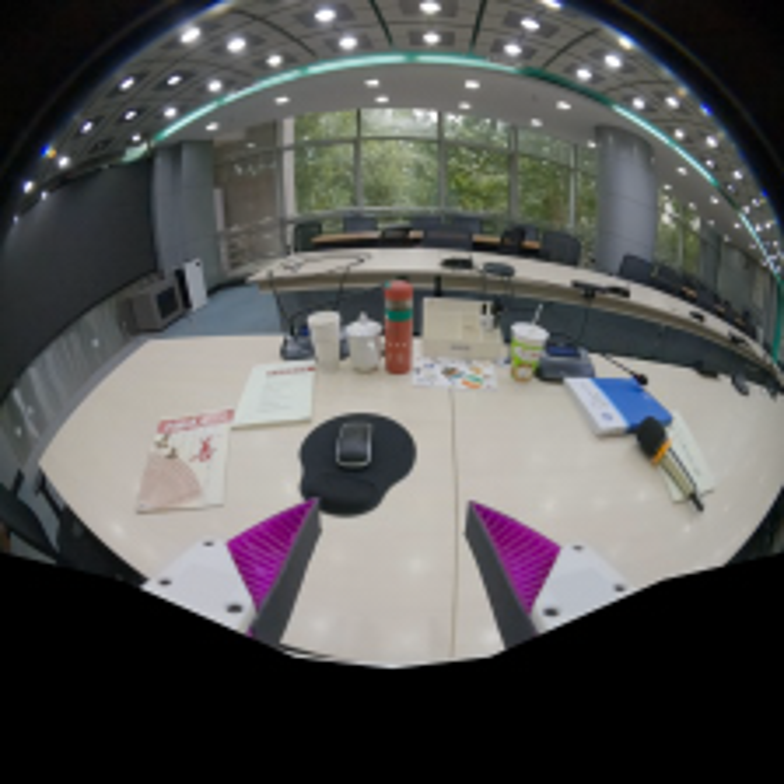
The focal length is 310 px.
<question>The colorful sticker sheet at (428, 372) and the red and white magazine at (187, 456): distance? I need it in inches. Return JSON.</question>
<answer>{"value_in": 23.7}</answer>
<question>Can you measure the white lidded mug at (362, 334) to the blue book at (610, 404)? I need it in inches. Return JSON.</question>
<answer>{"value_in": 24.8}</answer>
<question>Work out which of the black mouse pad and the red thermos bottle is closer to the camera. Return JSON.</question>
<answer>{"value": "black mouse pad"}</answer>
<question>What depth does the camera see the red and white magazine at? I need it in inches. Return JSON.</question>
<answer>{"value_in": 20.3}</answer>
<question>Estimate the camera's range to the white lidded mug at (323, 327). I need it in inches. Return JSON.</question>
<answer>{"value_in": 27.8}</answer>
